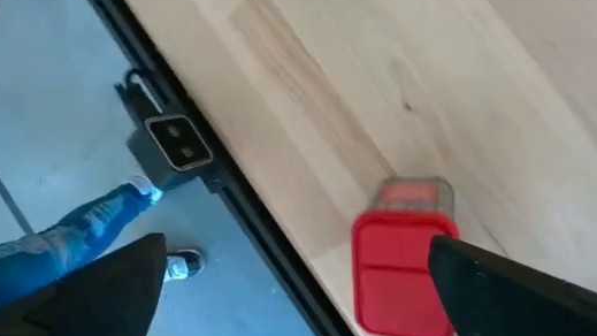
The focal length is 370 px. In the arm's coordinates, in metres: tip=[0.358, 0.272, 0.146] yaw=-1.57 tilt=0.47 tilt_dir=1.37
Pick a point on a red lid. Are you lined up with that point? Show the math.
Red lid: pixel (399, 311)
Going straight down, the gripper lands at: (390, 159)
Gap right in the image ~ 0.023 m
Gap up in the image ~ -0.058 m
Image right, in the arm's axes = (cos(yaw), sin(yaw)) = (cos(-1.57), sin(-1.57)) = (0.001, -1.000)
Image up, in the arm's axes = (-sin(yaw), cos(yaw)) = (1.000, 0.001)
Move = gap right * image right + gap up * image up = 0.023 * (0.001, -1.000) + (-0.058) * (1.000, 0.001) = (-0.058, -0.023) m
New position = tip + move = (0.358, 0.272) + (-0.058, -0.023) = (0.300, 0.249) m
Distance to move = sqrt((-0.058)**2 + (-0.023)**2) = 0.062 m
Lined up (within 0.02 m)? 0.062 >= 0.02, so no
